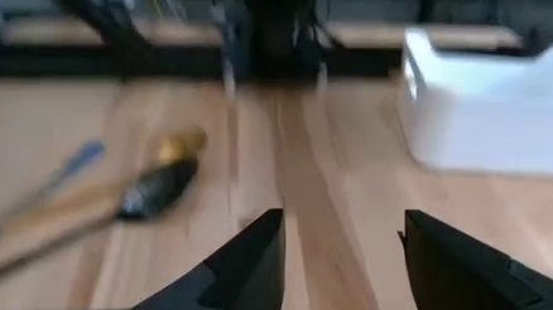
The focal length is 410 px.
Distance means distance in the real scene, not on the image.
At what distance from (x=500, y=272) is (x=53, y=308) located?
0.846ft

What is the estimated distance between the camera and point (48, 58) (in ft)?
1.58

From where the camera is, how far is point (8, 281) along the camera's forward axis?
26.4 centimetres

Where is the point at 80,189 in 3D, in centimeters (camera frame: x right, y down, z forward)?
(-15.1, 2.7, 33.1)

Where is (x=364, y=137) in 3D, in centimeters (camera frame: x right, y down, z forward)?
(8.7, -1.7, 39.8)

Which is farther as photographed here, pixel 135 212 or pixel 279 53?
pixel 279 53

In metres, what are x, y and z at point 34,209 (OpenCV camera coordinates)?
(-0.175, 0.040, 0.312)

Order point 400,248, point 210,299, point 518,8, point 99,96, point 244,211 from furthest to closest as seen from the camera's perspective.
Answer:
point 518,8, point 99,96, point 244,211, point 400,248, point 210,299

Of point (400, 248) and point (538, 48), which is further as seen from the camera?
point (538, 48)

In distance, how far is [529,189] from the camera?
341 millimetres

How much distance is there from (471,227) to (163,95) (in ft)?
1.08

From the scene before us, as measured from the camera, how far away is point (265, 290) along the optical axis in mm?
80

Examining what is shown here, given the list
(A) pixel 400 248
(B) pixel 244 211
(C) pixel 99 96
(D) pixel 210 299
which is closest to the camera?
(D) pixel 210 299

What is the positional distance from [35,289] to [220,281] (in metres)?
0.24

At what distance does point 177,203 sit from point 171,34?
337mm

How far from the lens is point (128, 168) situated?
13.92 inches

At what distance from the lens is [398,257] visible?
0.28 m

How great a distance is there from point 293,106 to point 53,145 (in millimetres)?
227

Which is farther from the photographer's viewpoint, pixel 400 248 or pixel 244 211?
pixel 244 211

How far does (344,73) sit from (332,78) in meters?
0.01

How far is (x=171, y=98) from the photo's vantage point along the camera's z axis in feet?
1.46

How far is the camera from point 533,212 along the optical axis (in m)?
0.32

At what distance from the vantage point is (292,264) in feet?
0.91
